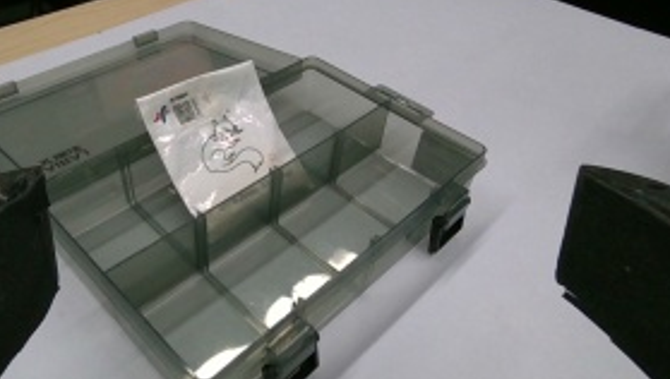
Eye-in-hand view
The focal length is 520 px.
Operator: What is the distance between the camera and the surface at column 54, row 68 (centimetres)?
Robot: 34.5
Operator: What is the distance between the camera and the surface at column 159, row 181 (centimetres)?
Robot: 28.8
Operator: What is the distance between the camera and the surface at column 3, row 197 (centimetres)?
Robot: 7.3
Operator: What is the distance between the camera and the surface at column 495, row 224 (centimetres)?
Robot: 30.9
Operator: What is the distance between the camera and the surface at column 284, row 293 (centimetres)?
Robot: 25.2
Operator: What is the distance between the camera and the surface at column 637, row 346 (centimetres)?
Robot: 8.2
